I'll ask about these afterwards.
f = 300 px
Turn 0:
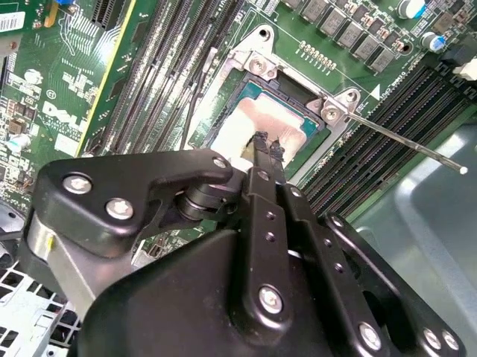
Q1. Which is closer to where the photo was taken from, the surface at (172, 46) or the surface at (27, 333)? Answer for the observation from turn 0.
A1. The surface at (172, 46) is nearer.

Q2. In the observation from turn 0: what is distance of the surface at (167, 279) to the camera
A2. I'd estimate 6.2 cm.

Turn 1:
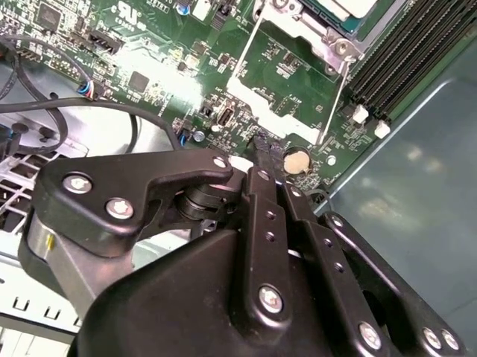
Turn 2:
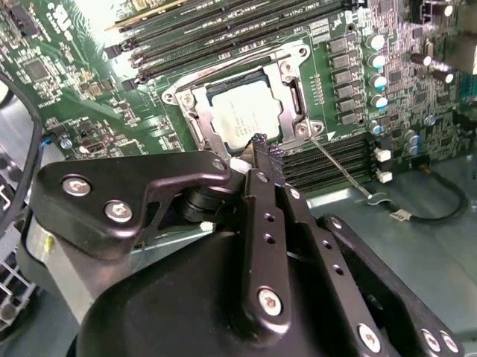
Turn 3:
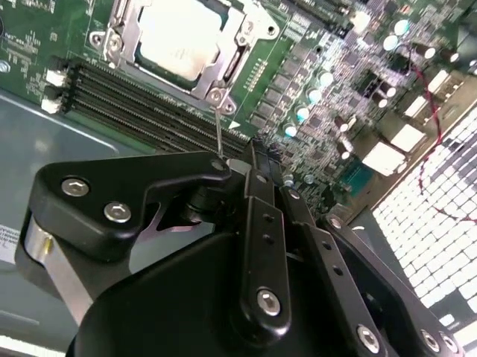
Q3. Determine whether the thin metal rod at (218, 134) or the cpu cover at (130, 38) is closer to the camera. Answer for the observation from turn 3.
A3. It's the cpu cover.

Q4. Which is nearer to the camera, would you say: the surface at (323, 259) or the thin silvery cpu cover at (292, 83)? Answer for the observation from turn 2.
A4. The surface at (323, 259) is closer to the camera.

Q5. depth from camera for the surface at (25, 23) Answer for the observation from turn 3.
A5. Depth: 18.2 cm.

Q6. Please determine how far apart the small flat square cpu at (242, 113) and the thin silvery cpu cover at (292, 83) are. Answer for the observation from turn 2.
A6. Roughly 3.9 cm.

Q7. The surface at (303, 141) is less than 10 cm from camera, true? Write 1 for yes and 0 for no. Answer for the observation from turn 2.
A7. 0

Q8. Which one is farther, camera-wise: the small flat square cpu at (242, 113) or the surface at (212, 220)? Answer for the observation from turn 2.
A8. The small flat square cpu at (242, 113), I'd say.

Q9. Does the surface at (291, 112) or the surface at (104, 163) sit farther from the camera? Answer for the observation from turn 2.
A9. The surface at (291, 112) is deeper.

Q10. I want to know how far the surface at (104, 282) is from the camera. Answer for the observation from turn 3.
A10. Around 6.6 cm.

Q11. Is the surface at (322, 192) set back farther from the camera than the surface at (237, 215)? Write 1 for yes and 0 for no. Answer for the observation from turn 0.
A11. 1

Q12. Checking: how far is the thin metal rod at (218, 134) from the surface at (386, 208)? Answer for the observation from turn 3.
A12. approx 12.3 cm

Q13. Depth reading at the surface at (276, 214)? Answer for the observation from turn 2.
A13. 9.6 cm.

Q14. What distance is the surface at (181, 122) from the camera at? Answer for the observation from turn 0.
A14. Its depth is about 16.6 cm.

